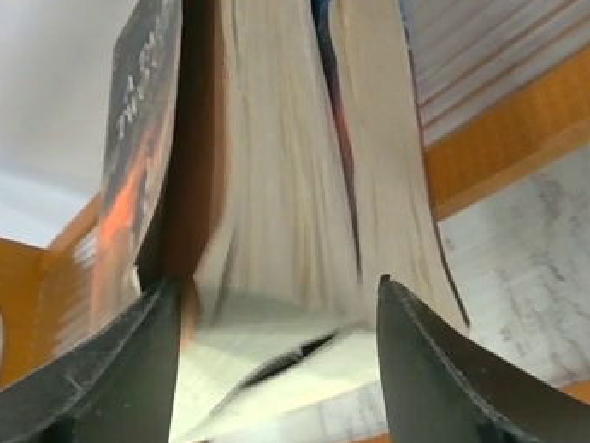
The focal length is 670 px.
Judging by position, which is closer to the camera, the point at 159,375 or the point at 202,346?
the point at 159,375

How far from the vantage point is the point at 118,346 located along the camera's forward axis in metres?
0.103

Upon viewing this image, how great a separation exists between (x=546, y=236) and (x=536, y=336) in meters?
0.051

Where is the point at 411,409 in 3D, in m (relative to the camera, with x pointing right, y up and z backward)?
(0.019, -0.030, -0.108)

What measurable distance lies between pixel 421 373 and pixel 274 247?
6.2 cm

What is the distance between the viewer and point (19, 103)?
44.2cm

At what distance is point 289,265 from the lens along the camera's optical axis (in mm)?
155

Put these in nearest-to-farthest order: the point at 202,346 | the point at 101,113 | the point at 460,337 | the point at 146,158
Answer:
the point at 460,337
the point at 202,346
the point at 146,158
the point at 101,113

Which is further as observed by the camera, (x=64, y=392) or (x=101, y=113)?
(x=101, y=113)

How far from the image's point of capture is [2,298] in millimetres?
500

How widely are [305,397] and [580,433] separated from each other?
137 mm

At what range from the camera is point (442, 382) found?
91mm

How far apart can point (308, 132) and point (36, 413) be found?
0.113m

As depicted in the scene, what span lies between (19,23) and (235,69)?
248 mm

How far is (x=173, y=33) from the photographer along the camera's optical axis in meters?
0.175

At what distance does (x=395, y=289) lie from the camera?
0.448 feet

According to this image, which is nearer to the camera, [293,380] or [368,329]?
[368,329]

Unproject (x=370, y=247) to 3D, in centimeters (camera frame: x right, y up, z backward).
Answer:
(1.9, -0.6, -17.1)

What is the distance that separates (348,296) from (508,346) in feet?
0.707

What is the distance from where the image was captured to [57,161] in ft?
1.682

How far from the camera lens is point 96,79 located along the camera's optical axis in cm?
42.0

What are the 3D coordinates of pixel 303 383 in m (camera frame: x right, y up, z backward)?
(0.002, -0.045, -0.186)

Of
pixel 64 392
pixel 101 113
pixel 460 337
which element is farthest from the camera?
pixel 101 113
